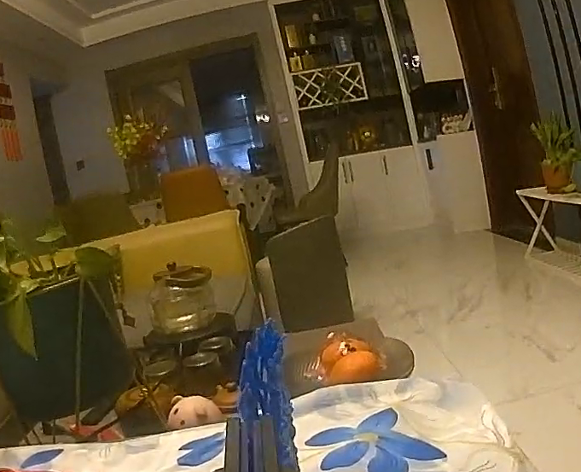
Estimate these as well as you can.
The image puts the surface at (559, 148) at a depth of 2.55 m.
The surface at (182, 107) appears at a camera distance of 4.89 m.
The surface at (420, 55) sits 4.18 m from the camera.
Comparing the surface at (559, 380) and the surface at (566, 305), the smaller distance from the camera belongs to the surface at (559, 380).
